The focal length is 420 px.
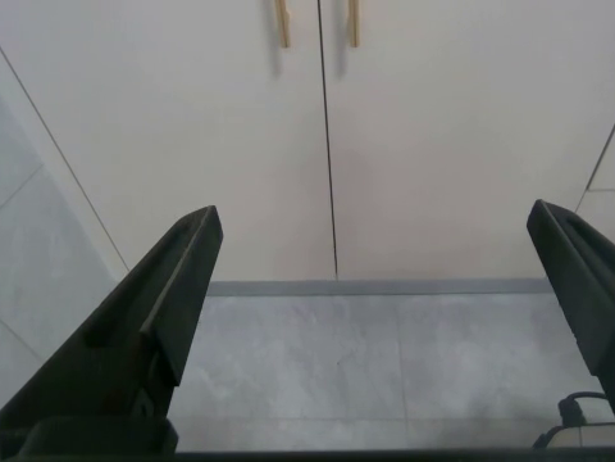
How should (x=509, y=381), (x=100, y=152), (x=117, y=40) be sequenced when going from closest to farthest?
(x=117, y=40) → (x=100, y=152) → (x=509, y=381)

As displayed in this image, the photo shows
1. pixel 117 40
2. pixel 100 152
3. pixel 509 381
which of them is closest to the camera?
pixel 117 40

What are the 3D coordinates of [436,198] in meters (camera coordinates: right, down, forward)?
(0.217, -0.055, 0.686)

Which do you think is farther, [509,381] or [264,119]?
[509,381]

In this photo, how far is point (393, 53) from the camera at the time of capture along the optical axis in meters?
0.523

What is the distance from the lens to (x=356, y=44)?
1.663 feet

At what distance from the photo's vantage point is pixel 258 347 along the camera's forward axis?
0.897 meters

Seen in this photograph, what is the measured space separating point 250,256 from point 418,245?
1.041 feet

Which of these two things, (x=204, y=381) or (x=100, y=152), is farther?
(x=204, y=381)

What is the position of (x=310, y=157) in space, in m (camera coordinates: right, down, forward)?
(0.006, -0.113, 0.642)

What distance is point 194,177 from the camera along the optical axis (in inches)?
26.62

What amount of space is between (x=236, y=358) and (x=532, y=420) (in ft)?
1.943

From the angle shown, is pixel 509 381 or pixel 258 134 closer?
pixel 258 134

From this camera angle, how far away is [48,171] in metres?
0.668

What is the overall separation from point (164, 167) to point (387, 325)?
55.1cm

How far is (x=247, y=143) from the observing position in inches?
24.72

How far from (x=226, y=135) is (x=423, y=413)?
1.995ft

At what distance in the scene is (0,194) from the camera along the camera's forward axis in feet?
1.900

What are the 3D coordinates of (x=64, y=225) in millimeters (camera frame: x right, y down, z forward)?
(-388, -9, 706)

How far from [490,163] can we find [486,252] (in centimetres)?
21.4

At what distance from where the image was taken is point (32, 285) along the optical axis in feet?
2.080

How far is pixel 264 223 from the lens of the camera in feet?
2.444

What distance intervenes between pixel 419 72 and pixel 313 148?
18.5cm
